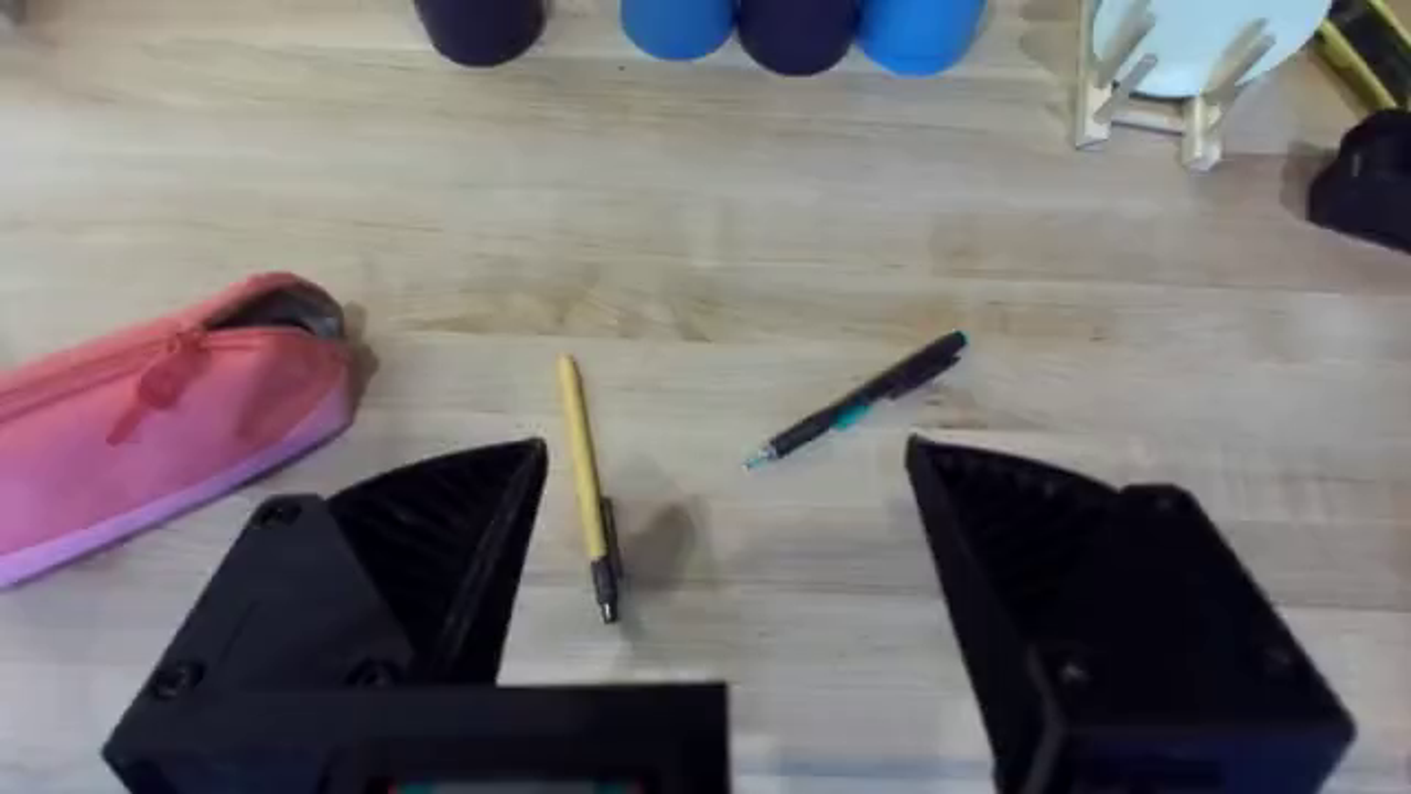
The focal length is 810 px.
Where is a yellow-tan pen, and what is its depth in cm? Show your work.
Location: (585, 473)
Edges: (567, 357), (615, 619)
Span in the image = √((615 − 567)² + (619 − 357)²) = 266 px
Physical span ≈ 14.3 cm
Distance = focal length × physical span ÷ span in the image = 810 × 14.3 ÷ 266 = 43.5 cm
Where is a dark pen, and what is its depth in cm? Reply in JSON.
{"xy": [854, 402], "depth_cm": 44.5}
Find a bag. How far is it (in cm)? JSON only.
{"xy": [155, 420], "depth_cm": 36.1}
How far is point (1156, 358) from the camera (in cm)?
46.4
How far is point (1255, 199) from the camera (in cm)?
49.2
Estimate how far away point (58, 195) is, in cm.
47.0
